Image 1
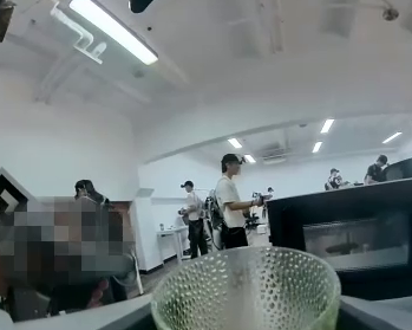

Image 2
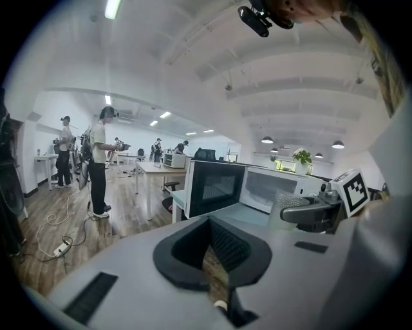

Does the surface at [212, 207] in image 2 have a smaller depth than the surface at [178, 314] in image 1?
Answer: nope
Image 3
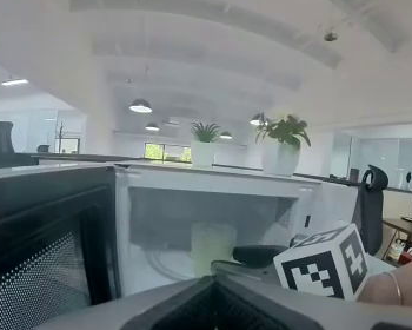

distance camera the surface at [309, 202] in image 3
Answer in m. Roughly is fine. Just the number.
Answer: 0.3
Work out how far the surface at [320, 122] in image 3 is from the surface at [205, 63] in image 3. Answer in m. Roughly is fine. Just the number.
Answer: 2.9
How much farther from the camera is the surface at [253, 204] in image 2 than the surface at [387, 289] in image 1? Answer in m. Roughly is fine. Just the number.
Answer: 0.4
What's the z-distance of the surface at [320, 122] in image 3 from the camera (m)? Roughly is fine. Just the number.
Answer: 3.6
